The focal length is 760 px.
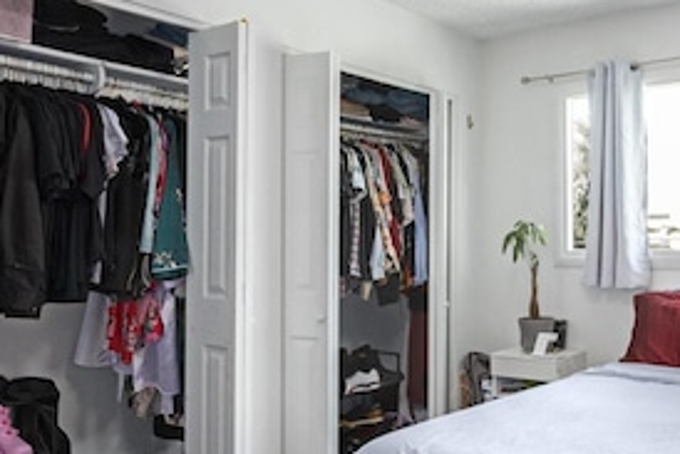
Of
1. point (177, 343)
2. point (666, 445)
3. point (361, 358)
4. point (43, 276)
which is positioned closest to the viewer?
point (666, 445)

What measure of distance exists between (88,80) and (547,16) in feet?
8.10

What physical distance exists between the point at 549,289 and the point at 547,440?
2.32 metres

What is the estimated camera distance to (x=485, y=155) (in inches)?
193

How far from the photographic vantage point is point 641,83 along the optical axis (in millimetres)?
4066

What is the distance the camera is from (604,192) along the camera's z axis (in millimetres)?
4050

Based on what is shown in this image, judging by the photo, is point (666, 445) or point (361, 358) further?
point (361, 358)

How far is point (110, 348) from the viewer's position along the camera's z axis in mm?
3564

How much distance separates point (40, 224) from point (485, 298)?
272 centimetres

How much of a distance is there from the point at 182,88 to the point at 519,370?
2.25 metres

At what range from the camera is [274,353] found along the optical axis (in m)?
3.79

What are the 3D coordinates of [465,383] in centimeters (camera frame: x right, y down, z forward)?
(77, 95, 458)

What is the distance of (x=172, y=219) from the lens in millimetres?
3508

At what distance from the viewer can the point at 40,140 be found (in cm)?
310

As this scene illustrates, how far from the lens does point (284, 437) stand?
3796 millimetres

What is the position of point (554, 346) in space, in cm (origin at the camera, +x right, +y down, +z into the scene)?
(122, 68, 416)

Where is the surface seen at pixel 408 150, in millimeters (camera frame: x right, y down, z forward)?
(418, -449, 4502)

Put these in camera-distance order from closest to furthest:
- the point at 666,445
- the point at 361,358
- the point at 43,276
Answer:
the point at 666,445 < the point at 43,276 < the point at 361,358

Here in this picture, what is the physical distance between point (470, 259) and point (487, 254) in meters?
0.12

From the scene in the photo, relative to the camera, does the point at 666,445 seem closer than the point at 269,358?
Yes

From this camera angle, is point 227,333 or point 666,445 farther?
point 227,333

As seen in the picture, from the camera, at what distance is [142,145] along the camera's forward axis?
3.47 m

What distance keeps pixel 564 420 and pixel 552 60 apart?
2707mm
